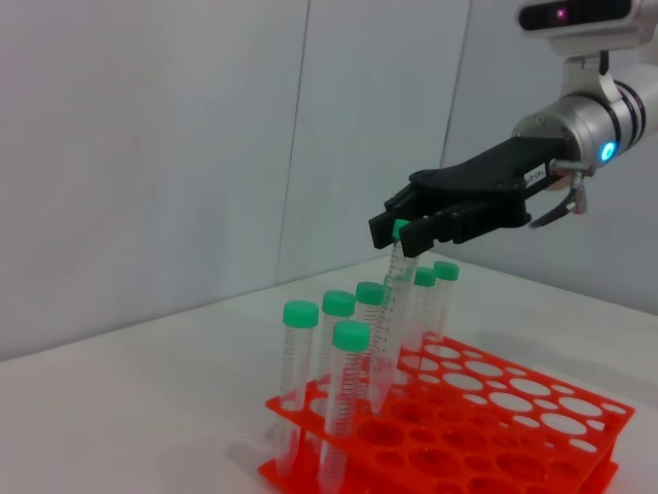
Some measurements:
When you look at this photo, can you tell me which of the two, the spot at pixel (162, 197) or the test tube at pixel (391, 298), is positioned farther away from the camera that took it?
The spot at pixel (162, 197)
Quick one: depth of the spot at pixel (567, 402)?
55.9 centimetres
Depth ordering question: the spot at pixel (288, 386) in front of the spot at pixel (288, 133) relative to the camera?
Yes
Can you tell if the spot at pixel (336, 154) is closer to the camera than the spot at pixel (284, 56)?
No
Tell me if the spot at pixel (158, 305) is beyond 40 centimetres from the camera.
Yes
